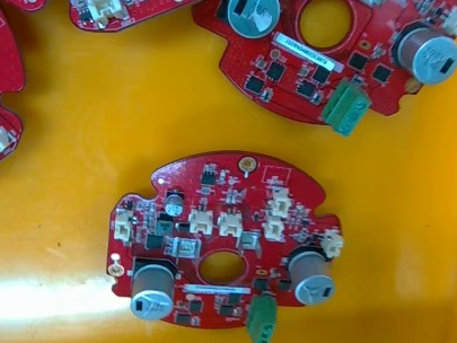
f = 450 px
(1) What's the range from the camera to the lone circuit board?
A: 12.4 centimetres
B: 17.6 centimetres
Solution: B
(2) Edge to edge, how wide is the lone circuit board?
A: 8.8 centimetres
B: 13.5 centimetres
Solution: A
